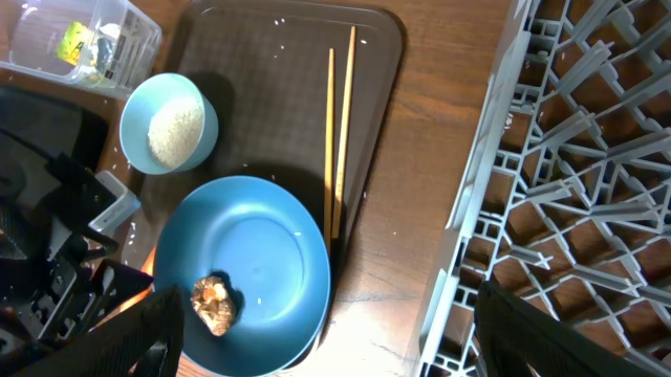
The remaining forward travel before the fingers are even with the light-blue cup at x=169, y=87 is 35.4 cm.
To line the gripper up with the brown food scrap at x=213, y=305, it needs to move 13.2 cm left.
Aligning the TCP with the light-blue cup at x=169, y=87 requires a shift to the left.
The approach-axis offset between the TCP and the brown food scrap at x=213, y=305 is 21.1 cm.
